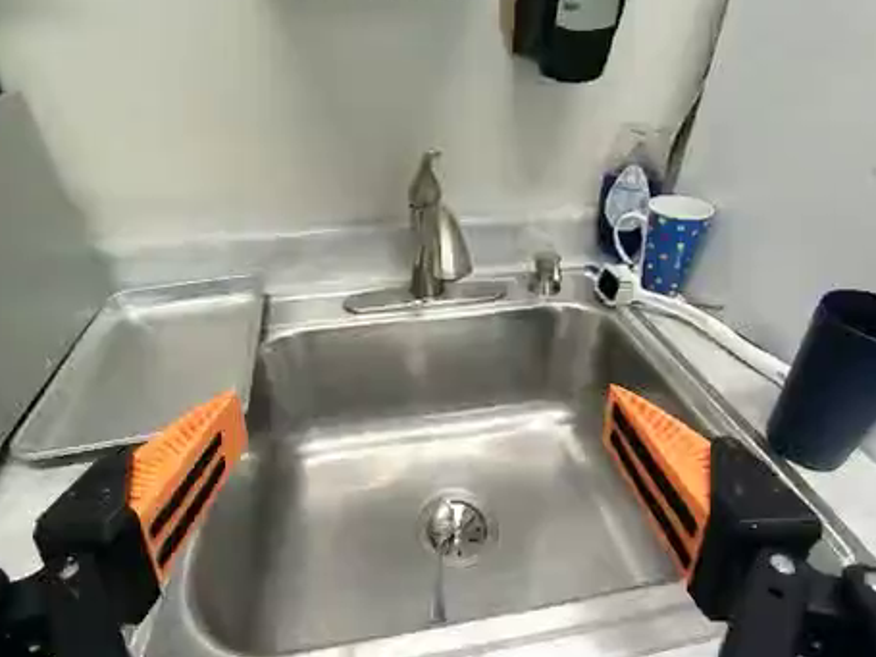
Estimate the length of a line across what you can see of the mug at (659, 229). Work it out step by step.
Physical size ≈ 12.5 cm
Endpoints: (641, 272), (675, 194)
Size in the image = sqrt((675 - 641)^2 + (272 - 194)^2) = 85 px
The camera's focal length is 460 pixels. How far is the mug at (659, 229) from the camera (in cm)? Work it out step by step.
Depth = focal length * physical size / size in the image = 460 * 12.5 / 85 = 67.6 cm
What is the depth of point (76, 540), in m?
0.103
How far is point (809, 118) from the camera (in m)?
0.513
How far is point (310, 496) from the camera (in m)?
0.663
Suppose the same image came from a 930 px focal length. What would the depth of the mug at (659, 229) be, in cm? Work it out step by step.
Depth = focal length * physical size / size in the image = 930 * 12.5 / 85 = 136.8 cm
